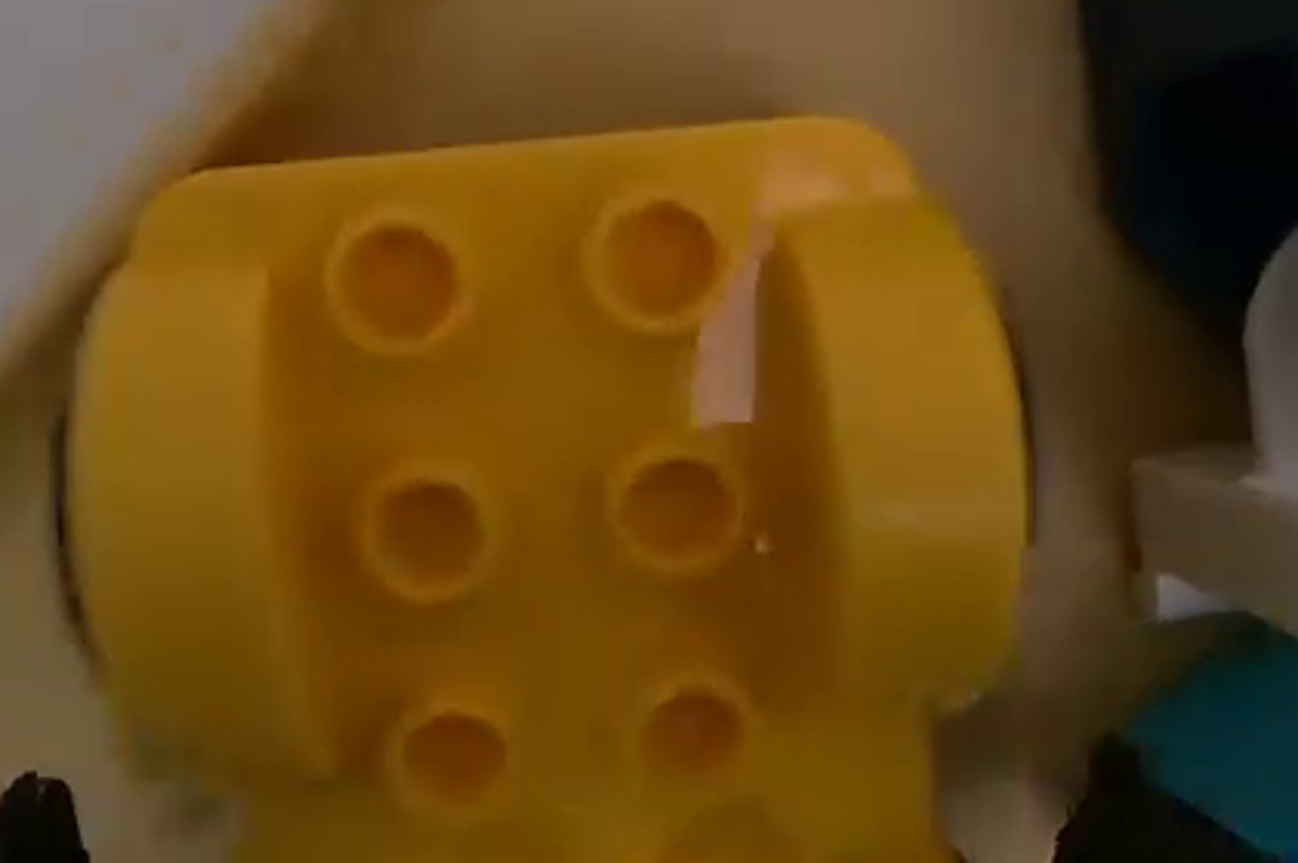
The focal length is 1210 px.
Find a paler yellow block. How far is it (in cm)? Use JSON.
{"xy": [550, 497], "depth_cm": 7.5}
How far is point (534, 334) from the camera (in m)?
0.074
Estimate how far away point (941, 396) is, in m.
0.070
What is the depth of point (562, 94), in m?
0.095
